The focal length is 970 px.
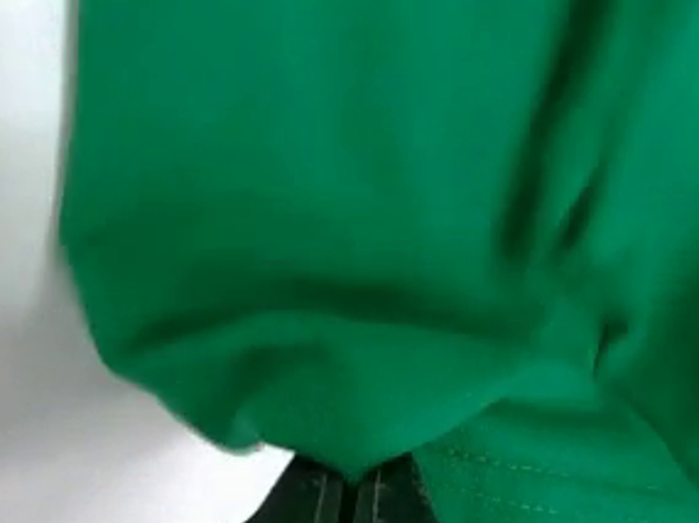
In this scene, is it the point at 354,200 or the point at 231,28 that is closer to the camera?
the point at 231,28

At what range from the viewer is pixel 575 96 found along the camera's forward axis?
0.641ft

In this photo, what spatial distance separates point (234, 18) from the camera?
0.496 feet

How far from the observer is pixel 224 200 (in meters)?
0.169

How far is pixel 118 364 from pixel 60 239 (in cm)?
2.7

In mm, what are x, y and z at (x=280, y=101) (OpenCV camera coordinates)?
(-11, -26, 164)

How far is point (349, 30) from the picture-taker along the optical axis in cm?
16.3

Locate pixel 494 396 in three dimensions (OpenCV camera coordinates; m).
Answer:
(0.032, 0.030, 0.211)

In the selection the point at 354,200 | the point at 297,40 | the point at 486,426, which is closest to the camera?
the point at 297,40

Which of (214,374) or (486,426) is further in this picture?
(486,426)

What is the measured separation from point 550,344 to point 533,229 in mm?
32

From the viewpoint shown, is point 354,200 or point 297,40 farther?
point 354,200

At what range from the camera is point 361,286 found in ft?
0.629

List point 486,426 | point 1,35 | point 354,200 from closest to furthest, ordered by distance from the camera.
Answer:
point 1,35 < point 354,200 < point 486,426

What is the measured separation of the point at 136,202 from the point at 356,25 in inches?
1.84

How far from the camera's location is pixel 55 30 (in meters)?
0.140

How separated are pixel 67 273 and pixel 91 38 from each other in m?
0.041

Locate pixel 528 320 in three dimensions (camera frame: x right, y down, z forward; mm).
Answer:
(42, 14, 222)

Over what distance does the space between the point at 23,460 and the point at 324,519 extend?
0.319ft

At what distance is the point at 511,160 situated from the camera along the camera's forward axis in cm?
19.7

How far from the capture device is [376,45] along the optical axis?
0.550ft

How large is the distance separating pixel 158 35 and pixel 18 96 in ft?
0.072

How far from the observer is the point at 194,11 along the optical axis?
148mm
